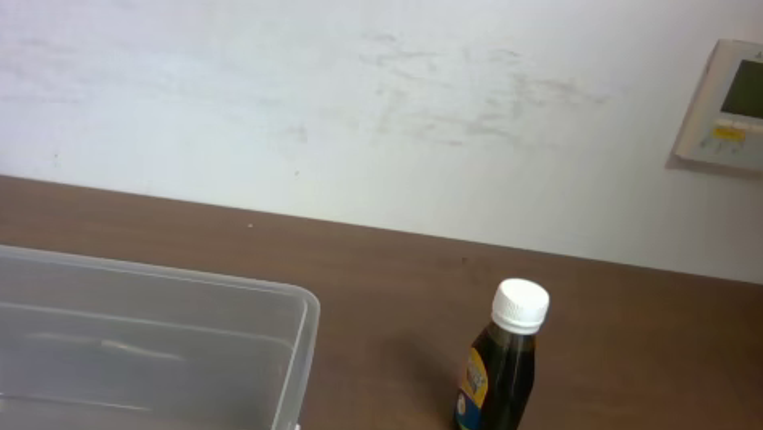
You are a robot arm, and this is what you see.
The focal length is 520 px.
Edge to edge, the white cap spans 29 mm.
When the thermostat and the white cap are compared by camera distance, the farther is the thermostat.
